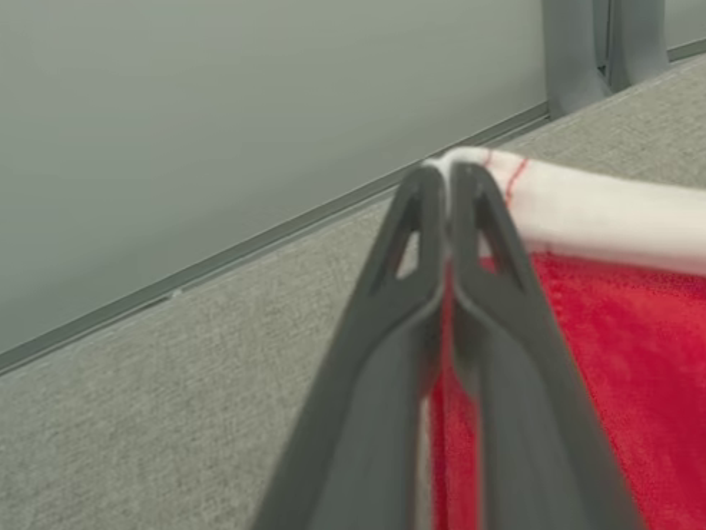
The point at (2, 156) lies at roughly 44.1 cm from the camera.
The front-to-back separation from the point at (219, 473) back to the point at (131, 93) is 27.5 cm.
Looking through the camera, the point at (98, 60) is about 41.3 cm away.
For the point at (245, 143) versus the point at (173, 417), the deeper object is the point at (245, 143).
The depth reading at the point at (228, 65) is 44.0 cm.
